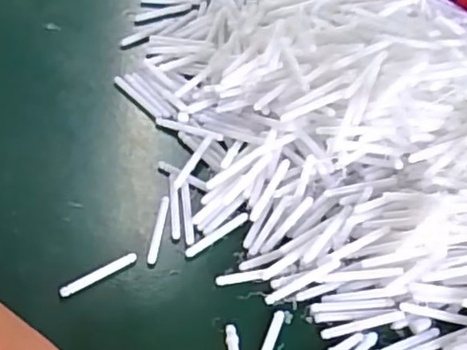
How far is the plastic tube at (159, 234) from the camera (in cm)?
46.7
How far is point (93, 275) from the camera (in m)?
0.440
